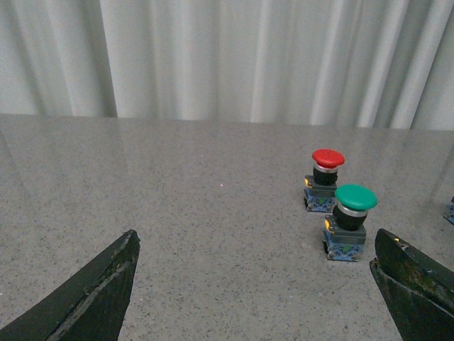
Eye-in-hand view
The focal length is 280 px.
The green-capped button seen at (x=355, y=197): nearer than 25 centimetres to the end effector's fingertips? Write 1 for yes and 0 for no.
1

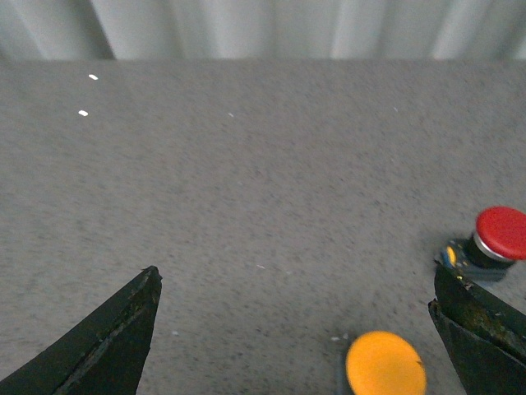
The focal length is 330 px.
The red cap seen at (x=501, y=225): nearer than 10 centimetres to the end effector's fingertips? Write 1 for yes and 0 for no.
0

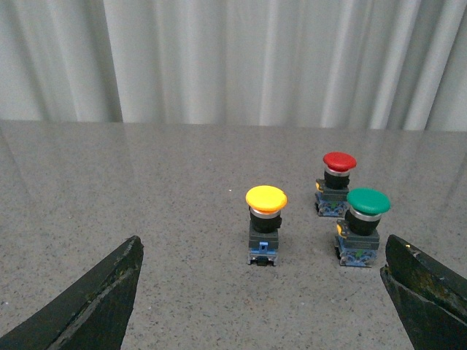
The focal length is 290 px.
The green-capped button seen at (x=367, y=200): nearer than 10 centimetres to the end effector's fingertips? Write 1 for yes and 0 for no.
0

